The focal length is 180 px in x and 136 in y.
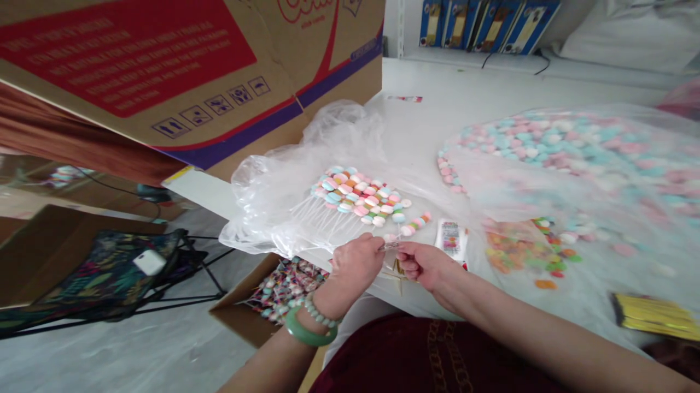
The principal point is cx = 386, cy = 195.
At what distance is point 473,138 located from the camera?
43.9 centimetres

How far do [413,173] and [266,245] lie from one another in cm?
37.7

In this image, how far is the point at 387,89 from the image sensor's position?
92.9 centimetres

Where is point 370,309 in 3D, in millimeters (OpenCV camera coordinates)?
(-36, 332, 386)

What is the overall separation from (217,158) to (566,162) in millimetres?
677

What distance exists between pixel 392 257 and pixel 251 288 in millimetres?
587

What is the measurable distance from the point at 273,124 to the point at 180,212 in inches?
50.46

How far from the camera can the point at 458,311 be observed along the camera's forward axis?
217 millimetres

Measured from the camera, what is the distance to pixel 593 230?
342mm

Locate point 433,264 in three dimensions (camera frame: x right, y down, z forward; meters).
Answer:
(0.065, 0.126, 0.244)

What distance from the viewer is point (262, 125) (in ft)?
1.18

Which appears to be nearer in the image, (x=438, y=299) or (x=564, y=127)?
(x=438, y=299)

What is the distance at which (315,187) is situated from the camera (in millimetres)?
410

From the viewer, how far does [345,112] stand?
20.90 inches

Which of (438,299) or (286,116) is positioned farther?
(286,116)

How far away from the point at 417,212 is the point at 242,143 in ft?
1.36

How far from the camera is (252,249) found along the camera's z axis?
338 millimetres

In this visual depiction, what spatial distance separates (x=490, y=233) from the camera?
0.35 m

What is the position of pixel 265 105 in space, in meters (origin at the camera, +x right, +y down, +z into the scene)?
(-0.233, -0.232, 0.336)

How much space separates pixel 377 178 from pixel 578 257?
0.44 metres
